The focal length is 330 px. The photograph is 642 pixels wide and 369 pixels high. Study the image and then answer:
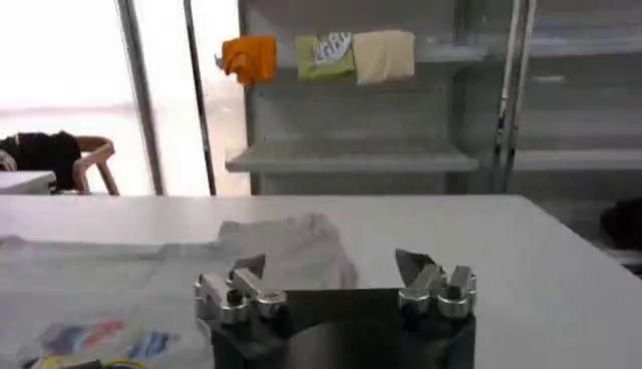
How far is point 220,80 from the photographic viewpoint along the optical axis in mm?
1725

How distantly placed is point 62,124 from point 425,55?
2121 millimetres

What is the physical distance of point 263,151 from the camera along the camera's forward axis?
4.506 ft

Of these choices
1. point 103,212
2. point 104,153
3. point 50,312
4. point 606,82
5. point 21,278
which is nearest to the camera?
point 50,312

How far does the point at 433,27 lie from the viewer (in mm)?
1386

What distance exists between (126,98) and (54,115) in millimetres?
510

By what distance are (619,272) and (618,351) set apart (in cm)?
14.9

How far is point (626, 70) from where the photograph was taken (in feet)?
4.404

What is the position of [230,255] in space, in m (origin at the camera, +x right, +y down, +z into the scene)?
(-0.131, 0.089, 0.459)

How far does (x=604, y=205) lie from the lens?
58.05 inches

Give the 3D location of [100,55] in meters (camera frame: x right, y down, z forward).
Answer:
(-1.245, -0.751, 1.826)

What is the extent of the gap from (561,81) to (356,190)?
0.975 meters

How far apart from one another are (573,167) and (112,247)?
1333mm

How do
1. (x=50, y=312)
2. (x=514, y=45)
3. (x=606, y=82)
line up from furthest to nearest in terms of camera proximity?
(x=606, y=82)
(x=514, y=45)
(x=50, y=312)

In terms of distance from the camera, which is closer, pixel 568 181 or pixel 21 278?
pixel 21 278

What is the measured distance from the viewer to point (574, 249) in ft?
1.445

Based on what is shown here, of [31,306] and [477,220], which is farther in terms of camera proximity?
[477,220]

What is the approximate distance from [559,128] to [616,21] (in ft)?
1.444

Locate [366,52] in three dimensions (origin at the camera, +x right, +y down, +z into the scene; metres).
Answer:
(0.135, -0.447, 1.072)

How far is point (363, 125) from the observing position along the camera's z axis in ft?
4.976

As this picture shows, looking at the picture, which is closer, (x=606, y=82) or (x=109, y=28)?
(x=606, y=82)

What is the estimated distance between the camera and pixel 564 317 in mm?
320

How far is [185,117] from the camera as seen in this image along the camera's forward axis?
6.044ft
